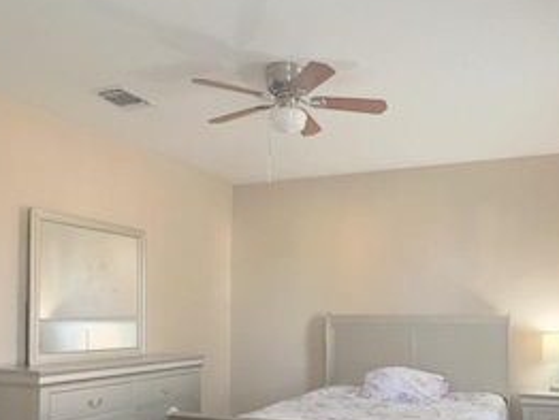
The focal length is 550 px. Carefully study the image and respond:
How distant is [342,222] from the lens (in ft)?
17.0

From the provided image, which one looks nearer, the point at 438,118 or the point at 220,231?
the point at 438,118

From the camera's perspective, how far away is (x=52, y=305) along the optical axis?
12.5 ft

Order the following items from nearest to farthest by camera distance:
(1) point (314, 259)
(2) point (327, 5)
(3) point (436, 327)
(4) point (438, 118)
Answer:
1. (2) point (327, 5)
2. (4) point (438, 118)
3. (3) point (436, 327)
4. (1) point (314, 259)

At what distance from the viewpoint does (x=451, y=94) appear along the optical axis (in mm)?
3386

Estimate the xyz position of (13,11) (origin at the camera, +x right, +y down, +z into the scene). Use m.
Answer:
(-1.15, -0.84, 2.85)

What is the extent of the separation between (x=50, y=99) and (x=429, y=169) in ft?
9.71

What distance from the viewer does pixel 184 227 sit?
5.12 m

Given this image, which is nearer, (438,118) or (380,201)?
(438,118)

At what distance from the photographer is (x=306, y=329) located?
5.16 m

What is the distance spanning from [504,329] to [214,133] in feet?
9.00

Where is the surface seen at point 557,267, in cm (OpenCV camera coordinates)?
(229, 47, 419)

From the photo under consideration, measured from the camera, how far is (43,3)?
9.06 feet

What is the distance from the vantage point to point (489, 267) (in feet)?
14.6

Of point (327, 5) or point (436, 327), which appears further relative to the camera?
point (436, 327)

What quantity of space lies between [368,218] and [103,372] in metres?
2.63

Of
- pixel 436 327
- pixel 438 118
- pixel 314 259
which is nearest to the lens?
pixel 438 118

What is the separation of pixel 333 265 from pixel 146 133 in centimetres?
198

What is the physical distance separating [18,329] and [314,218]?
2687 millimetres

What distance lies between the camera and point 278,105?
310 centimetres

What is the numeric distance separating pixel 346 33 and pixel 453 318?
263 cm

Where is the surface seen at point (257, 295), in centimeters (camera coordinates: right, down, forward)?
(-18, 89, 549)

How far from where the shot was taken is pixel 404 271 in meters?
4.81
